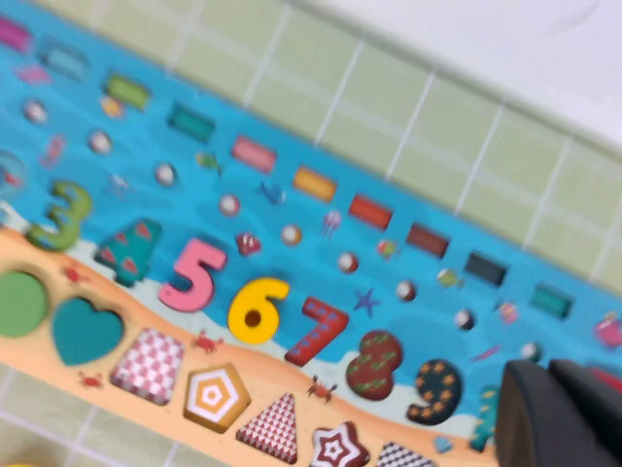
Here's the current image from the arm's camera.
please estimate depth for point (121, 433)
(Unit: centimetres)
33.0 cm.

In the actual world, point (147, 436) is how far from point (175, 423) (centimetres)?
1.7 cm.

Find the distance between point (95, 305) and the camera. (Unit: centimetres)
33.0 cm.

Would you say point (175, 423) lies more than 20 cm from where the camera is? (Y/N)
Y.

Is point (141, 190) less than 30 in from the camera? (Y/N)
Y.

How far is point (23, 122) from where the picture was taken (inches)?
13.3 in.

